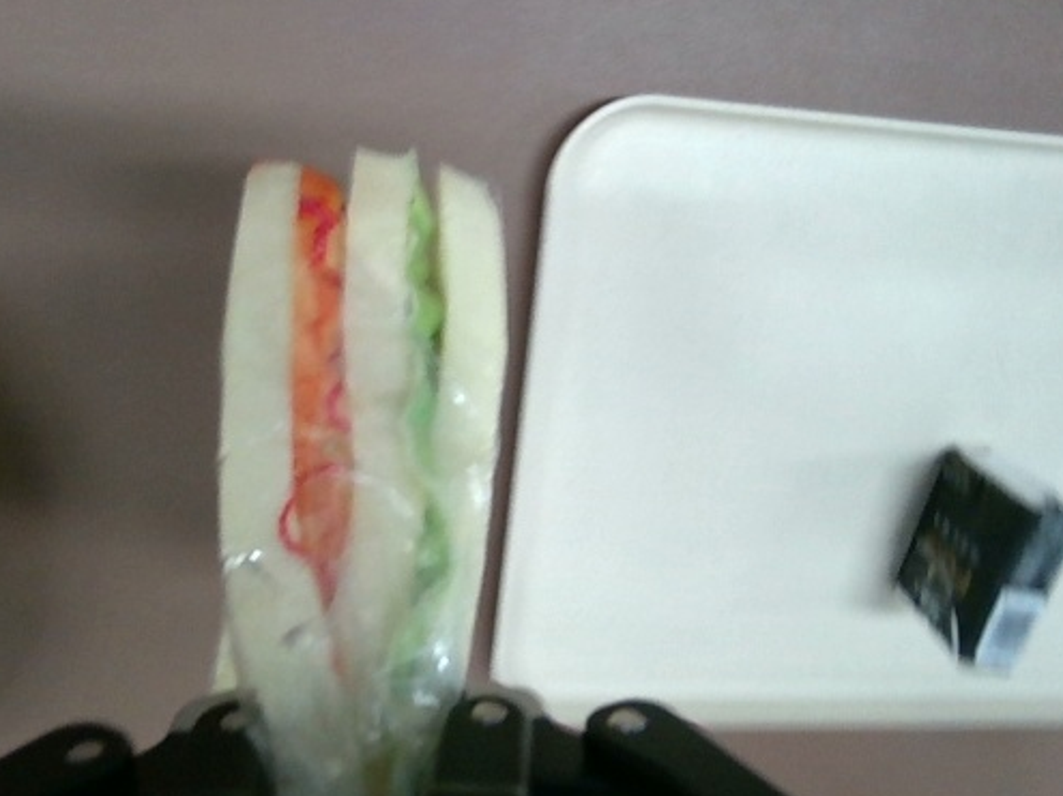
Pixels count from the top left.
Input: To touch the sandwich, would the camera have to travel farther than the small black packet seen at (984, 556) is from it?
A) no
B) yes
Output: A
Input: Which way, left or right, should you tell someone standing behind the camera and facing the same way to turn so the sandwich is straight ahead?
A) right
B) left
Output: B
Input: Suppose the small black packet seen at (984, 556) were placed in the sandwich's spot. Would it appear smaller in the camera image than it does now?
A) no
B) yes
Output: A
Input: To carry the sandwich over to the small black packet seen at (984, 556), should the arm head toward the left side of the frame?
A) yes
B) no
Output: B
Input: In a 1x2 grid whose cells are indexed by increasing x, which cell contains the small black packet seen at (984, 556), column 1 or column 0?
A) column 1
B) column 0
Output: A
